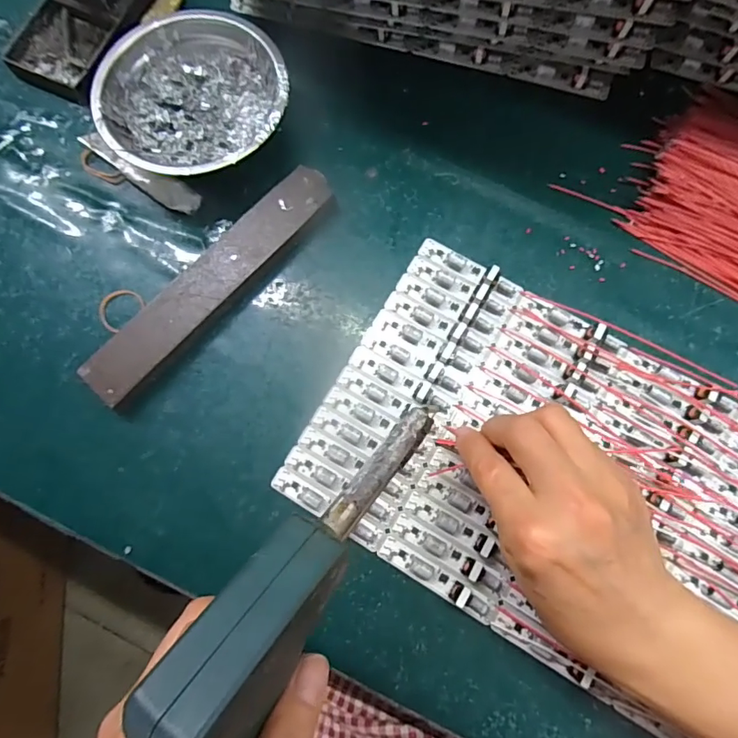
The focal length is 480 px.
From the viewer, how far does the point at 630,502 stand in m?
0.218

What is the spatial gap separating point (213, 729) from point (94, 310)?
0.273 m

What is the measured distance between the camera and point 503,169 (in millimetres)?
342

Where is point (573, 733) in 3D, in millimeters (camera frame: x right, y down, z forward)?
(111, 199, 263)

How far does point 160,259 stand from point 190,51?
0.153 metres

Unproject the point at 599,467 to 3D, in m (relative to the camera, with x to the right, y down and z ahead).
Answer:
(0.107, 0.046, 0.224)

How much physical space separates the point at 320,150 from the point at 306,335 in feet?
0.460

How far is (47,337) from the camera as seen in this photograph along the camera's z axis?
0.320 metres

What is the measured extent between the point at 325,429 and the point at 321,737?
0.235 meters

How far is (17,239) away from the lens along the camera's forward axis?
33.8cm

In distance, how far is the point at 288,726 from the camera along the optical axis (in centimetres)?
18.5

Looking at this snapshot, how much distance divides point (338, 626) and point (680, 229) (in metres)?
0.335

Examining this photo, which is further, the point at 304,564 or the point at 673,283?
the point at 673,283

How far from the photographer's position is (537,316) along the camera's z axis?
314mm

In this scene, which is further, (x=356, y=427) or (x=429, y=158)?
(x=429, y=158)

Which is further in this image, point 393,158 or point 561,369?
point 393,158

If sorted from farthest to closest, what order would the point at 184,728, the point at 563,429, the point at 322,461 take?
the point at 322,461 → the point at 563,429 → the point at 184,728

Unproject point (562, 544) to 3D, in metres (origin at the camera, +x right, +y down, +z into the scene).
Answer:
(0.081, 0.074, 0.202)

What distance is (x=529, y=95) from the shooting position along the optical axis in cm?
35.5

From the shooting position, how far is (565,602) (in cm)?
21.0

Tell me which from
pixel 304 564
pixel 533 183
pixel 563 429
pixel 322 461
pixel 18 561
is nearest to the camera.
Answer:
pixel 304 564

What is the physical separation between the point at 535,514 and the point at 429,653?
12.4 centimetres

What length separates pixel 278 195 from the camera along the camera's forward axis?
12.76 inches
